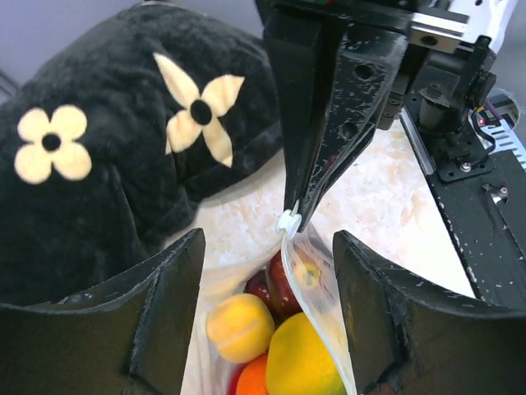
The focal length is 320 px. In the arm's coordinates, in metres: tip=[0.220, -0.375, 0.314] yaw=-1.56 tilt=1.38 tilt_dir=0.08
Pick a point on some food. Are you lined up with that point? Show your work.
Food: at (240, 324)
Spot straight below the gripper: (291, 262)
Offset right in the image ≈ -0.081 m
Offset up in the image ≈ -0.016 m
Image right, in the arm's axes = (cos(yaw), sin(yaw)) = (cos(-1.56), sin(-1.56)) = (0.011, -1.000)
Image up, in the arm's axes = (-sin(yaw), cos(yaw)) = (1.000, 0.011)
Move = offset right × image right + offset up × image up = -0.081 × (0.011, -1.000) + (-0.016) × (1.000, 0.011) = (-0.017, 0.081) m
New position = tip + move = (0.220, -0.375) + (-0.017, 0.081) = (0.203, -0.294) m
Length of the move = √((-0.017)² + 0.081²) = 0.083 m
Lined up (within 0.02 m)? 0.083 ≥ 0.02, so no
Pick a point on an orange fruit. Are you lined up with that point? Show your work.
Orange fruit: at (249, 378)
Spot straight below the gripper: (291, 262)
Offset right in the image ≈ -0.079 m
Offset up in the image ≈ -0.061 m
Image right, in the arm's axes = (cos(yaw), sin(yaw)) = (cos(-1.56), sin(-1.56)) = (0.011, -1.000)
Image up, in the arm's axes = (-sin(yaw), cos(yaw)) = (1.000, 0.011)
Move = offset right × image right + offset up × image up = -0.079 × (0.011, -1.000) + (-0.061) × (1.000, 0.011) = (-0.062, 0.078) m
New position = tip + move = (0.220, -0.375) + (-0.062, 0.078) = (0.158, -0.297) m
Length of the move = √((-0.062)² + 0.078²) = 0.100 m
Lined up (within 0.02 m)? 0.100 ≥ 0.02, so no
